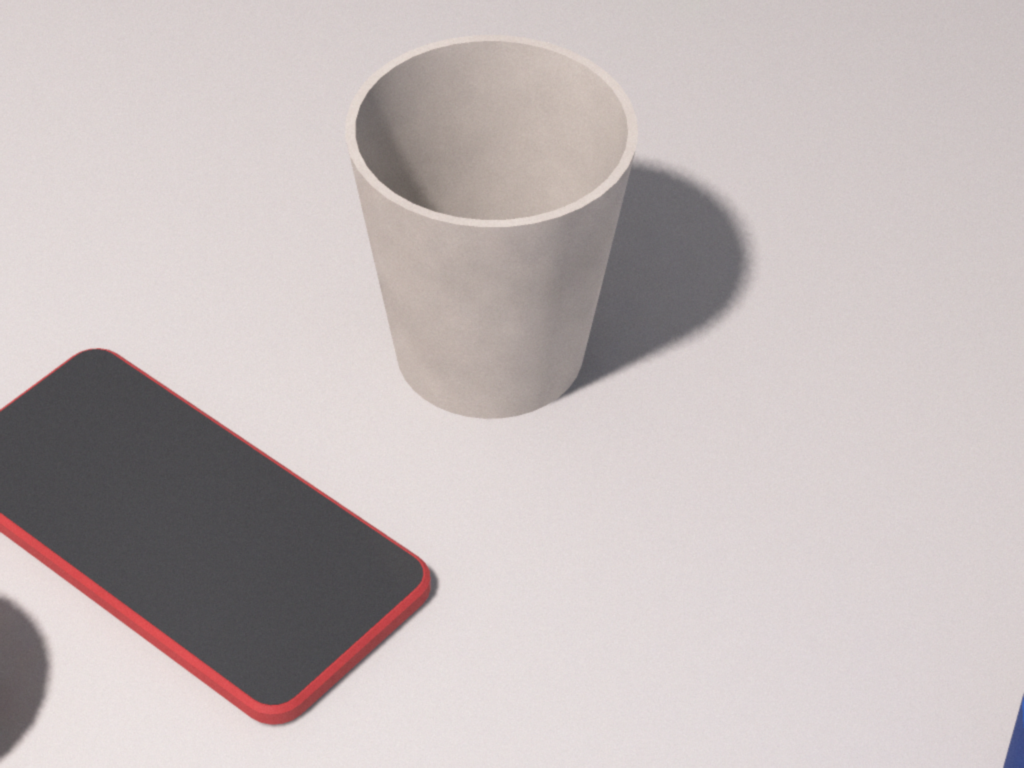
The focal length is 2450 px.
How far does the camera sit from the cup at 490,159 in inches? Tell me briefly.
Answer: 30.9 in from the camera.
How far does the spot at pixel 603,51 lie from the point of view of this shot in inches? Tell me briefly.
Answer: Estimated at 35.6 in.
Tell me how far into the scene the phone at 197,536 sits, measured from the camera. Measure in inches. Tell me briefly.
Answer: Around 28.8 in.
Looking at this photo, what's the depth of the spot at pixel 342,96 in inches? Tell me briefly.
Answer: Somewhere near 34.9 in.
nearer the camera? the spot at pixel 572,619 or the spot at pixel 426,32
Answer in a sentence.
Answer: The spot at pixel 572,619 is nearer the lens.
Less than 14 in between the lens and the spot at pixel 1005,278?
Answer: no
